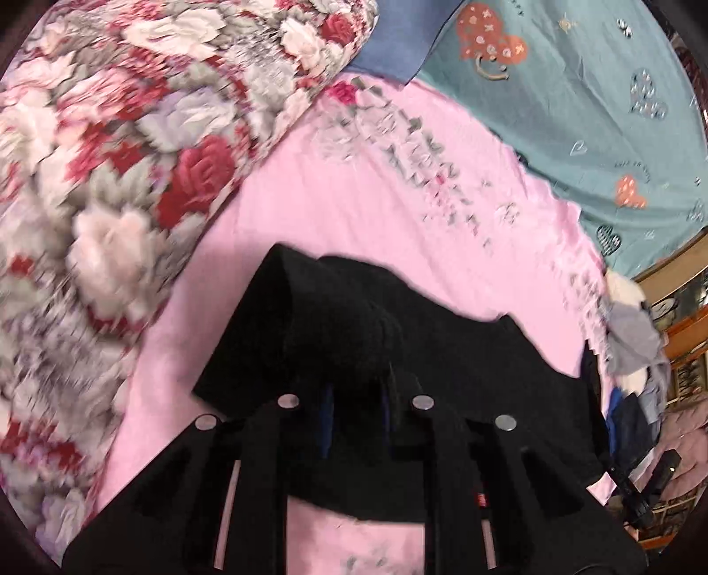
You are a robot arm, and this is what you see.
[request] The surface at (x=498, y=81) nearer to the lens than the surface at (x=276, y=309)? Answer yes or no.
[reply] no
[request] The surface at (x=159, y=440) nearer to the lens than the surface at (x=247, y=159)? Answer yes or no.
[reply] yes
[request] The surface at (x=443, y=197) nearer to the lens than the surface at (x=305, y=139)? Answer yes or no.
[reply] no
[request] Find the real distance, not the image one, between the surface at (x=305, y=139) and the surface at (x=276, y=309). Round it.
[reply] approximately 9 in
[request] How distant is the surface at (x=443, y=197) from the surface at (x=159, y=440)? Round it.
[reply] approximately 16 in
[request] Looking at this photo, what's the depth of the surface at (x=460, y=85)? Round it.
[reply] approximately 18 in
